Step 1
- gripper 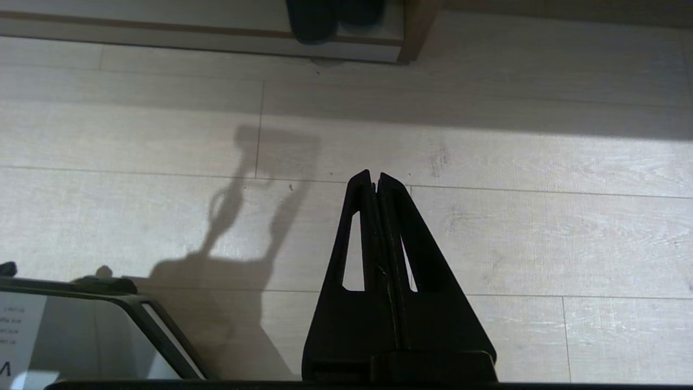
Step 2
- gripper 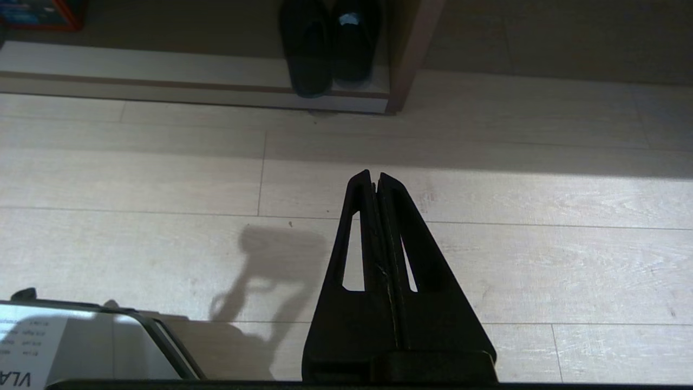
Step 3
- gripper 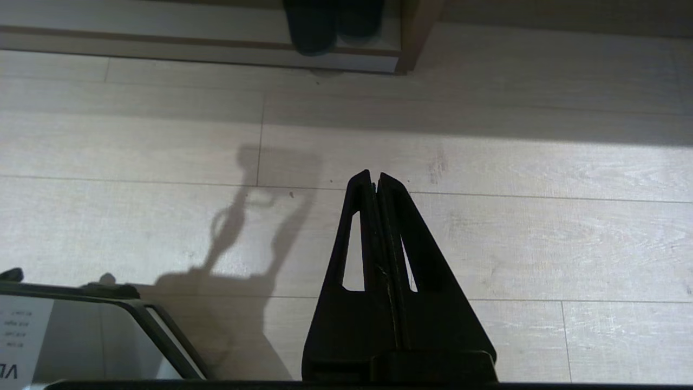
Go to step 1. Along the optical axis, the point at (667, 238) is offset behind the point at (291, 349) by 0.095m.
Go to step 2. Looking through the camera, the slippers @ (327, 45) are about 0.734m away.
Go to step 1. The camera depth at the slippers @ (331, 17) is 0.615m.
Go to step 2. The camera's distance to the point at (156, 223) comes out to 0.671m.
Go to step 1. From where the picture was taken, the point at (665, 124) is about 0.731m away.
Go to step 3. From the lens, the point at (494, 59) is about 0.752m away.
